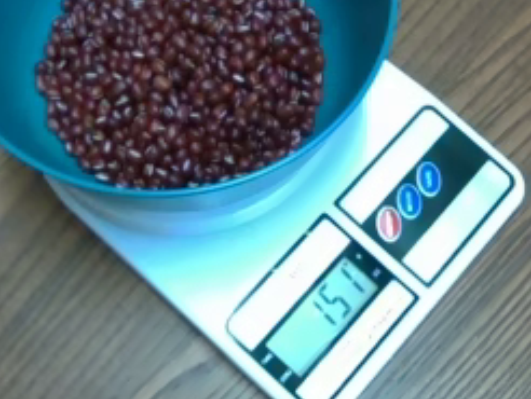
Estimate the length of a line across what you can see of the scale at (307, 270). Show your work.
Physical size ≈ 14.9 cm
Opposite edges: (184, 311), (404, 76)
Size in the image = √((404 − 184)² + (311 − 76)²) = 322 px
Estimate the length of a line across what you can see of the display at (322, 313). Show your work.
Physical size ≈ 5.2 cm
Opposite edges: (281, 361), (361, 271)
Size in the image = √((361 − 281)² + (361 − 271)²) = 120 px
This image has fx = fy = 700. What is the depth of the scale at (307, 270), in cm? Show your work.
Depth = focal length × physical size ÷ size in the image = 700 × 14.9 ÷ 322 = 32.4 cm
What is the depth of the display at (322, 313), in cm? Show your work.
Depth = focal length × physical size ÷ size in the image = 700 × 5.2 ÷ 120 = 30.3 cm
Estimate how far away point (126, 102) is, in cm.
29.2
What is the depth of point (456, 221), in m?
0.314
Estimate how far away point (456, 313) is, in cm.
31.7
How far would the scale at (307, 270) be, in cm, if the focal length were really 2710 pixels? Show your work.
Depth = focal length × physical size ÷ size in the image = 2710 × 14.9 ÷ 322 = 125.4 cm
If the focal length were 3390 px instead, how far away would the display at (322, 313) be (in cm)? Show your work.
Depth = focal length × physical size ÷ size in the image = 3390 × 5.2 ÷ 120 = 146.9 cm
